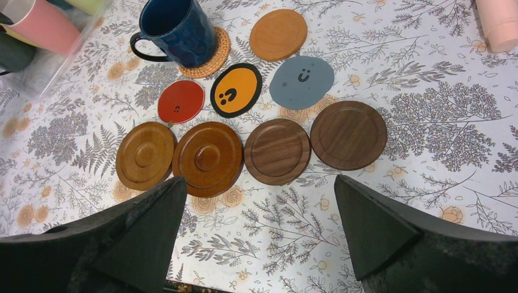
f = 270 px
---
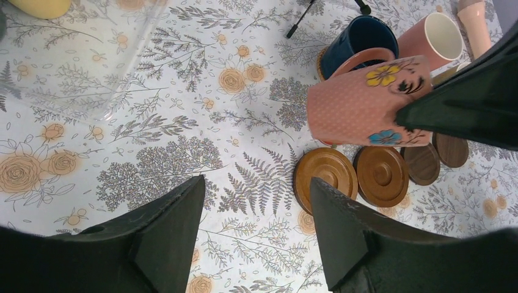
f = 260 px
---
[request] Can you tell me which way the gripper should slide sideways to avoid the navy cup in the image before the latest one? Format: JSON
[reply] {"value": "right"}
